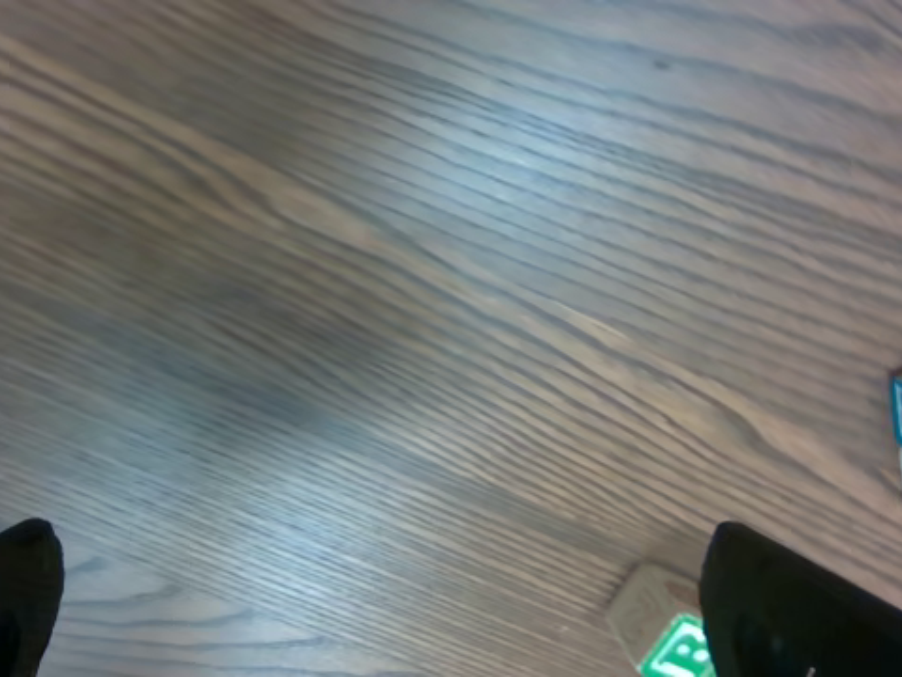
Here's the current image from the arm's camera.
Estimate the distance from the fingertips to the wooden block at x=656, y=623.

18.3 centimetres

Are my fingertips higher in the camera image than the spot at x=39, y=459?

no

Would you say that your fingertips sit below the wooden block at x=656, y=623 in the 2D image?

no

